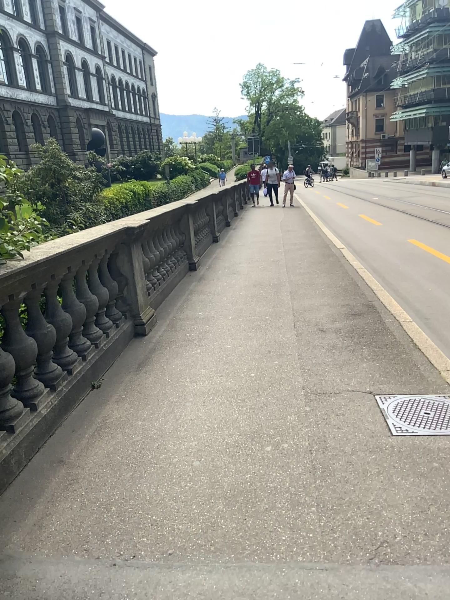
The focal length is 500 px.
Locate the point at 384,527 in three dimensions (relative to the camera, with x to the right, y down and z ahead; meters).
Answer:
(0.70, 1.03, 2.19)

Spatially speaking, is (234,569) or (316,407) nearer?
(234,569)

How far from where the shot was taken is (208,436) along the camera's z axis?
10.0 feet

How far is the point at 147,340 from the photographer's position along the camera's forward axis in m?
4.79

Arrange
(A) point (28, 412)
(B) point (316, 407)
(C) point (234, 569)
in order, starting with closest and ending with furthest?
(C) point (234, 569) → (A) point (28, 412) → (B) point (316, 407)

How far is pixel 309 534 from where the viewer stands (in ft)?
7.14

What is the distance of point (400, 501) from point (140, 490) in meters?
1.28

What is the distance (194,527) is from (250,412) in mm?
1174

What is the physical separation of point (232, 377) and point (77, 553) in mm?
2015

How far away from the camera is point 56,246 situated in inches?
129

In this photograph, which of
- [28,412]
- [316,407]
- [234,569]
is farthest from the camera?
[316,407]

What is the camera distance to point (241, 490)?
8.25ft

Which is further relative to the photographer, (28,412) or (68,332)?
(68,332)

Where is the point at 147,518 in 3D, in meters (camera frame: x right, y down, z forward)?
(-0.36, 1.05, 2.32)

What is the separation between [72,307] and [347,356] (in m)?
2.29

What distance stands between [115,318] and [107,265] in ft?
1.73

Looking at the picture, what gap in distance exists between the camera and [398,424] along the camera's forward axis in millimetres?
3064

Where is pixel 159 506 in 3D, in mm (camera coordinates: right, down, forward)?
(-312, 1028, 2408)

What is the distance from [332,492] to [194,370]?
6.12ft

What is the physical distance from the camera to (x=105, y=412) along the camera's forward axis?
11.1 ft

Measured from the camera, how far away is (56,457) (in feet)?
9.27

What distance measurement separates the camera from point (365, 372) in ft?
12.8
